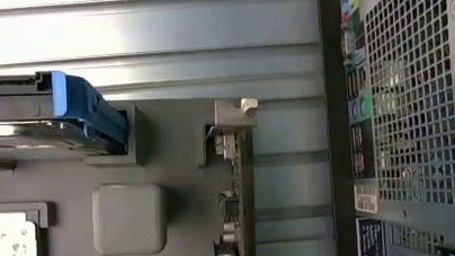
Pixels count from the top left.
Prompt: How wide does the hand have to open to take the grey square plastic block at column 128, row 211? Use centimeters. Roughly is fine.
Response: around 3 cm

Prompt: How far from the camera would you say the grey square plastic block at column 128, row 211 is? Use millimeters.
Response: around 178 mm

